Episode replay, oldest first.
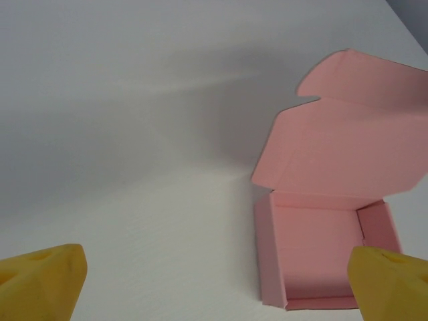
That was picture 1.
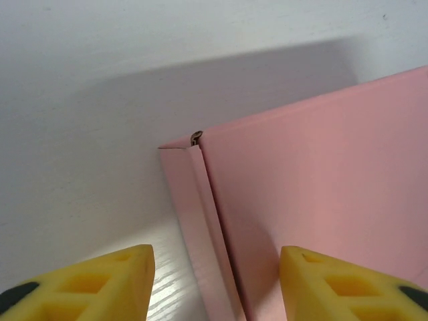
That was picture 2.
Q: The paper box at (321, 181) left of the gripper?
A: Nope.
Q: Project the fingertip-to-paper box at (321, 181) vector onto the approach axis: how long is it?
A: About 14 millimetres.
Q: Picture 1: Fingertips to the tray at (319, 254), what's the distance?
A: About 243 millimetres.
